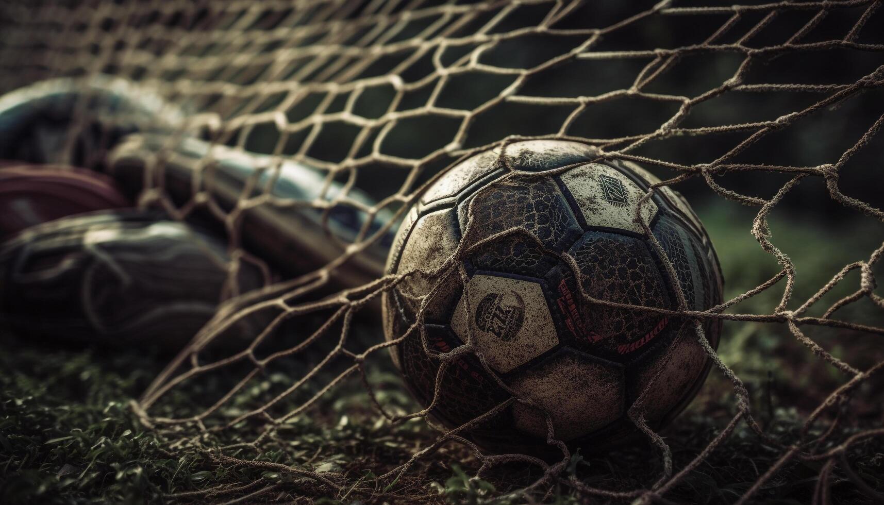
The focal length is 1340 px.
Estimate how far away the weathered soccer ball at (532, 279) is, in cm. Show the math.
Edges: (383, 298), (722, 298)
Physical size ≈ 20.7 cm
Size in pixels = 722 - 383 = 339 px
Distance = focal length · physical size / size in pixels = 1340 · 20.7 / 339 = 81.8 cm
